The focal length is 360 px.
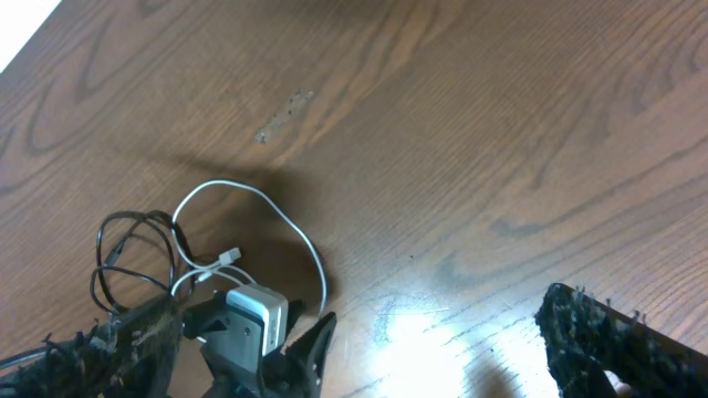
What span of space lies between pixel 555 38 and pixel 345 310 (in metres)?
0.342

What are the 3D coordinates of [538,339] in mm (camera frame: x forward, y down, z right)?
(351, 141, 185)

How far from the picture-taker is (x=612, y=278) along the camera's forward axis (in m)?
0.336

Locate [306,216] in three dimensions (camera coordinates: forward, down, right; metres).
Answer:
(0.394, 0.021, -0.048)

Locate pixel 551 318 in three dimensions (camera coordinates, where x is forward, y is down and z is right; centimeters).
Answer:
(9.0, 3.1, 5.1)

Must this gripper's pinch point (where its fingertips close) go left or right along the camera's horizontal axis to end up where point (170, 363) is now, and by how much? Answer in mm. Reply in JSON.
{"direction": "left", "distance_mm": 46}

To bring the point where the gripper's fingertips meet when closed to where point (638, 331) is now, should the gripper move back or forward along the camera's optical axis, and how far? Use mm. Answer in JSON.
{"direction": "back", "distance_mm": 27}

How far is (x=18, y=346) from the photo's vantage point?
0.488 metres

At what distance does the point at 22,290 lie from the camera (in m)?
0.482

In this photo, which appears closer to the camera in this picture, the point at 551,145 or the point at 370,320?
the point at 551,145

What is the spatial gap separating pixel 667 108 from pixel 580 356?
1.158 ft

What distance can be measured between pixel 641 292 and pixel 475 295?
0.148m

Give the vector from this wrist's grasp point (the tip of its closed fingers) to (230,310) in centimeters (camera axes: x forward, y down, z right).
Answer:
(16.3, 4.6, -8.6)

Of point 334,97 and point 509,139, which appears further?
point 334,97

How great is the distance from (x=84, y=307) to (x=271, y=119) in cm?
35.2

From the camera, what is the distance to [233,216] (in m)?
0.412

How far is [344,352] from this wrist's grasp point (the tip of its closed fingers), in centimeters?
32.8

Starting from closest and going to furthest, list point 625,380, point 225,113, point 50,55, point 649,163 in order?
point 625,380 < point 649,163 < point 225,113 < point 50,55

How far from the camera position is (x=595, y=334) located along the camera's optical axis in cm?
7.4

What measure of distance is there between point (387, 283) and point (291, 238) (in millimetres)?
116

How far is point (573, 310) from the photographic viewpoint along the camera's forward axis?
0.081 meters

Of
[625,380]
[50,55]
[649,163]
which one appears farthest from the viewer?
[50,55]

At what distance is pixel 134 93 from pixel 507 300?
48.2 centimetres

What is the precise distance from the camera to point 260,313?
0.254 metres

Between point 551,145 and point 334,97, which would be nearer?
point 551,145

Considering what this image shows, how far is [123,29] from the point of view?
430 mm

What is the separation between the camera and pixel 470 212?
35.9 cm
